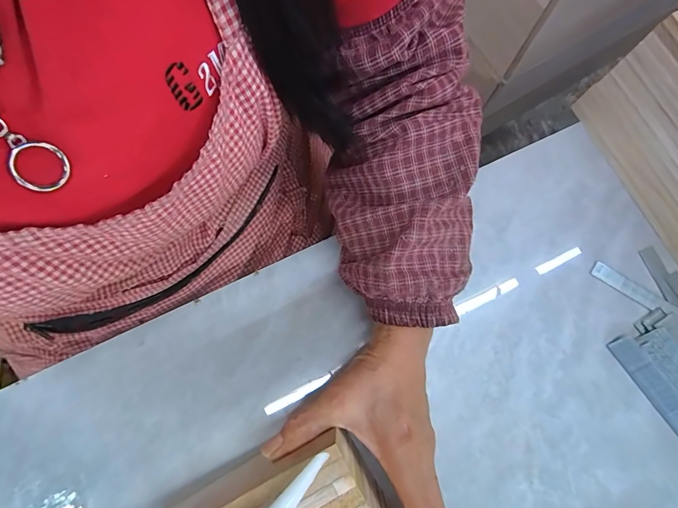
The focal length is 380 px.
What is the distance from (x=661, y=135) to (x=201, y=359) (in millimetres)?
408

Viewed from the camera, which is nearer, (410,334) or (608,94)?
(410,334)

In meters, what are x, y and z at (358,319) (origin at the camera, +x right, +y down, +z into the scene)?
(0.016, 0.056, 0.326)

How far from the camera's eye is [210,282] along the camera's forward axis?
1.134 ft

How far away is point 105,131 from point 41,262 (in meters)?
0.07

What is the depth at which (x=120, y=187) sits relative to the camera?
164 millimetres

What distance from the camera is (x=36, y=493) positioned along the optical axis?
0.29 metres

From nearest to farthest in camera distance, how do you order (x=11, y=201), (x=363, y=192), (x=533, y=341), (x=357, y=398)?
(x=11, y=201) < (x=357, y=398) < (x=363, y=192) < (x=533, y=341)

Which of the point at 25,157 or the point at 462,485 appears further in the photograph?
the point at 462,485

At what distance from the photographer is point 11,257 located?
0.537 feet

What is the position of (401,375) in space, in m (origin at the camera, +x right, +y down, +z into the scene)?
(0.043, 0.083, 0.263)

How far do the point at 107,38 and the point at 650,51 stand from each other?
0.35 meters

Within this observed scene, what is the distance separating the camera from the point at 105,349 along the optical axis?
0.32m

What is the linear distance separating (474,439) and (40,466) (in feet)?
1.12

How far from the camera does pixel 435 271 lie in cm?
25.5

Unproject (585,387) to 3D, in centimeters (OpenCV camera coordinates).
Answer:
(19.8, 10.7, 31.1)

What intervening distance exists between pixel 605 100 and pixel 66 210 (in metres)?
0.40

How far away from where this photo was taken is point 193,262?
0.981 ft

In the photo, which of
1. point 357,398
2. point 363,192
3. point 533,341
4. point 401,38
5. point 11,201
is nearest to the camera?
point 11,201

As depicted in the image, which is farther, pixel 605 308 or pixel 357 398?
pixel 605 308

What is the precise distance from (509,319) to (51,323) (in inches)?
14.17

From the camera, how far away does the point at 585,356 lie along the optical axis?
31.7cm

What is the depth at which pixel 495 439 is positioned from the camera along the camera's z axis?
30.2 cm
